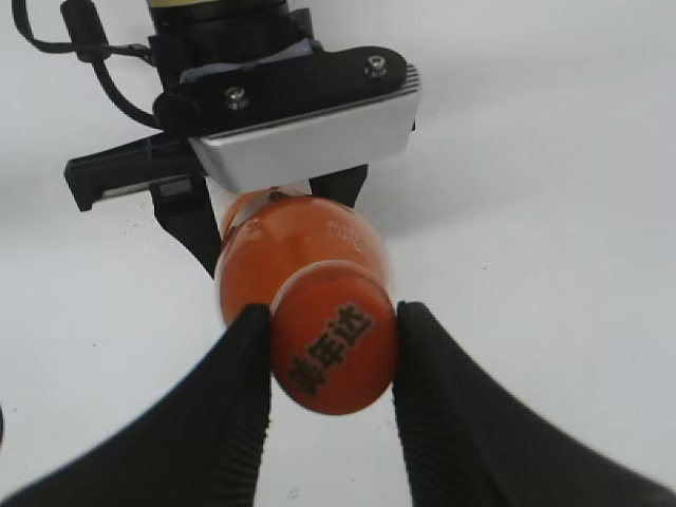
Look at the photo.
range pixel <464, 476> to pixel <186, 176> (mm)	198
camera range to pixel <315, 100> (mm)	155
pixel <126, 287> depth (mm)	328
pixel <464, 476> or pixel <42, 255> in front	pixel <464, 476>
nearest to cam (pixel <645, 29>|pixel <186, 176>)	pixel <186, 176>
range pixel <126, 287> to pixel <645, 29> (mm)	418
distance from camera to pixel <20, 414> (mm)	322
